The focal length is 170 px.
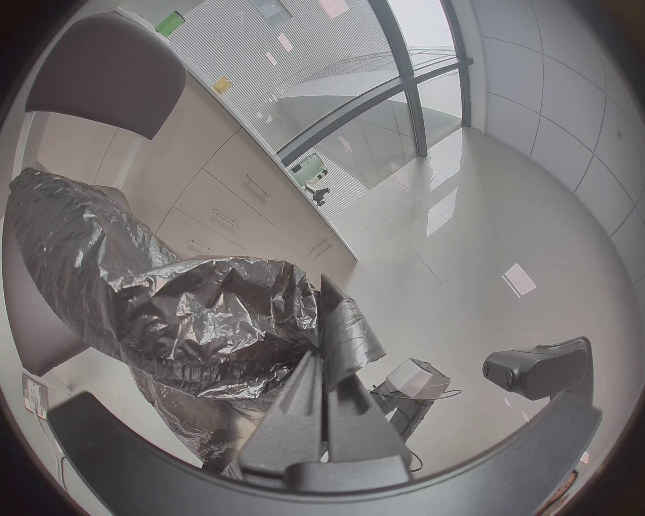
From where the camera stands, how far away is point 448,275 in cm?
106.1

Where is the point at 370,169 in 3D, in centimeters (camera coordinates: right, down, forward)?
(45.5, -84.4, 149.8)

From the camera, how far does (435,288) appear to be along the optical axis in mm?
1076

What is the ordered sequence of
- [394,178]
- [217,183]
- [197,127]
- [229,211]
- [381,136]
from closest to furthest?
1. [197,127]
2. [217,183]
3. [229,211]
4. [381,136]
5. [394,178]

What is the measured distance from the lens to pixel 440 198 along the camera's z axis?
130.0 cm

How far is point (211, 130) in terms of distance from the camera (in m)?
0.472

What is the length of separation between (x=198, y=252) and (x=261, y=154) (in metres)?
0.607

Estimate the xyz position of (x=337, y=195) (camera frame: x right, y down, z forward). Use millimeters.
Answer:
(149, -593, 1577)

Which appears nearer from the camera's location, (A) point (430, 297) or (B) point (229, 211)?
(B) point (229, 211)

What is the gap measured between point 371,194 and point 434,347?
57.13 inches

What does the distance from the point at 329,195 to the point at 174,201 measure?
122.2cm

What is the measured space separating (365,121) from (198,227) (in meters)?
1.380

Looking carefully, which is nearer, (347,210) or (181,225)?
(181,225)

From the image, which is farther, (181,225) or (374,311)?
(374,311)

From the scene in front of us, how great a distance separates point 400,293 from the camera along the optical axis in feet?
3.897

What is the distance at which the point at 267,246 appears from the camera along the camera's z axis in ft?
3.280

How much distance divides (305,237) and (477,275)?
120.1 centimetres

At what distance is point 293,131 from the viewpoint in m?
1.061

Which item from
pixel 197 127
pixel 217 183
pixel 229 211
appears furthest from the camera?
pixel 229 211

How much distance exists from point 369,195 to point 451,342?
4.816 feet

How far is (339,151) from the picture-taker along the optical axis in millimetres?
1256

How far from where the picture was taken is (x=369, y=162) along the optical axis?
1439 mm

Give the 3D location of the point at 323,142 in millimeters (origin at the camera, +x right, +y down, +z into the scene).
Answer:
(11, -865, 1154)
